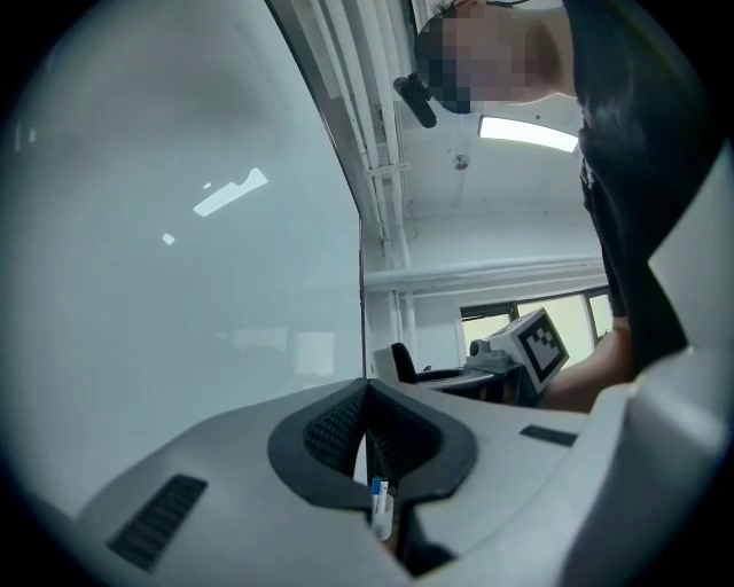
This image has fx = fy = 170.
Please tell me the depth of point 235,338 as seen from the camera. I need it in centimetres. 10.4 cm.
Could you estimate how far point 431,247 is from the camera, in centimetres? 222.7 cm.
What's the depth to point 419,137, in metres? 1.506 m.
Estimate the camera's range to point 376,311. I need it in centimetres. 223.7 cm.
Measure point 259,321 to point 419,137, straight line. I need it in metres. 2.358 m.
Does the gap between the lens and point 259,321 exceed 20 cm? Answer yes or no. No.
